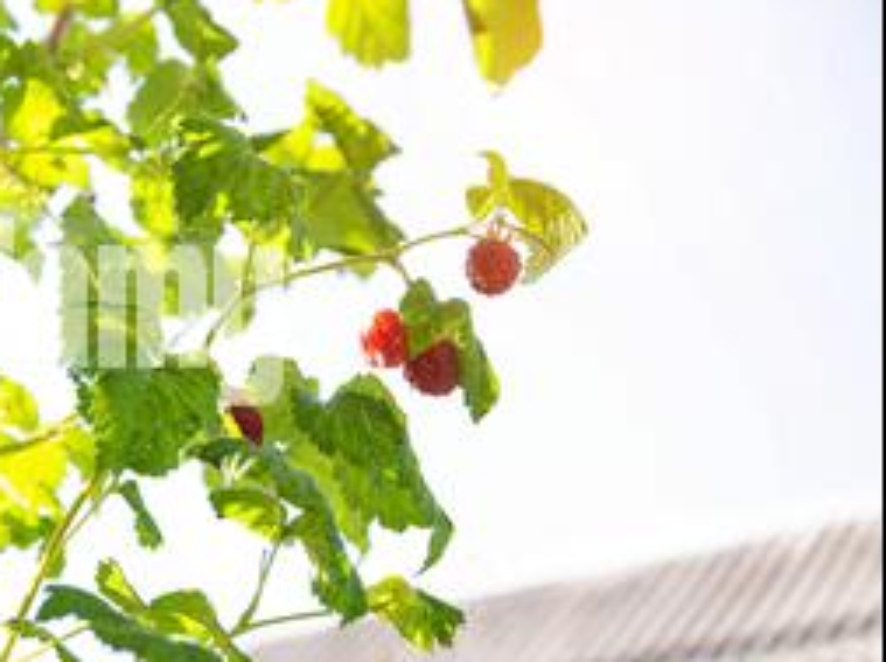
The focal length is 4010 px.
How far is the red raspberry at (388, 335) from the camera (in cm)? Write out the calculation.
Opposite edges: (385, 308), (385, 369)
Actual size ≈ 2.2 cm
Size in pixels = 369 − 308 = 61 px
Depth = focal length × actual size / size in pixels = 4010 × 2.2 / 61 = 144.6 cm
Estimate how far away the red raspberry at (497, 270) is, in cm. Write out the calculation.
Opposite edges: (492, 235), (492, 297)
Actual size ≈ 2.2 cm
Size in pixels = 297 − 235 = 62 px
Depth = focal length × actual size / size in pixels = 4010 × 2.2 / 62 = 142.3 cm
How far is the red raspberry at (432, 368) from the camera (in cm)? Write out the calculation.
Opposite edges: (403, 369), (462, 369)
Actual size ≈ 2.1 cm
Size in pixels = 462 − 403 = 59 px
Depth = focal length × actual size / size in pixels = 4010 × 2.1 / 59 = 142.7 cm
